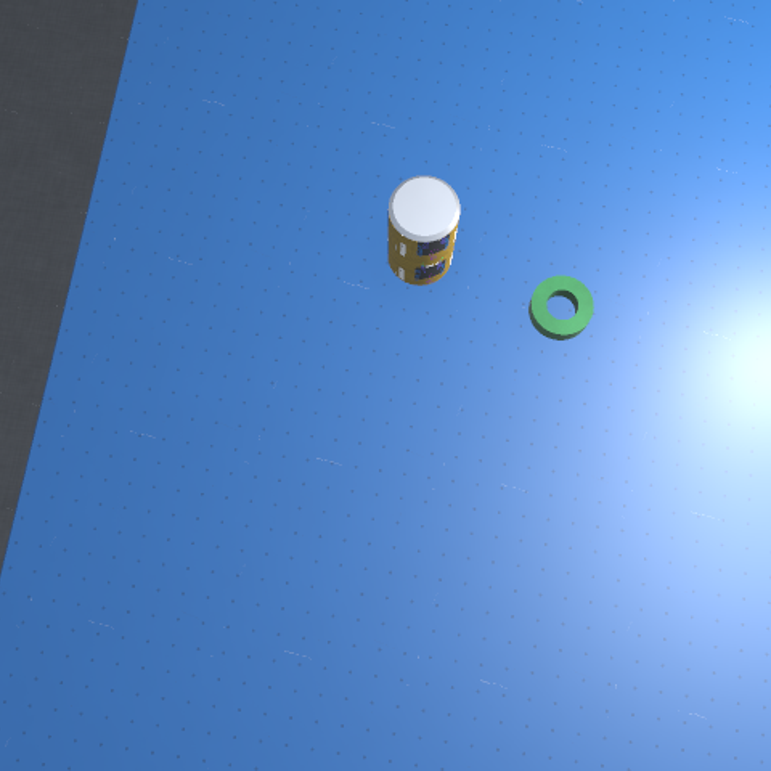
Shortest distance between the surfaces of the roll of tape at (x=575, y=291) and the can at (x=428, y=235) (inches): 4
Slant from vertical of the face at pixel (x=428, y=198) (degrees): 90
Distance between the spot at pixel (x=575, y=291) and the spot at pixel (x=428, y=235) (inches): 7
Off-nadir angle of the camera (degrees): 15
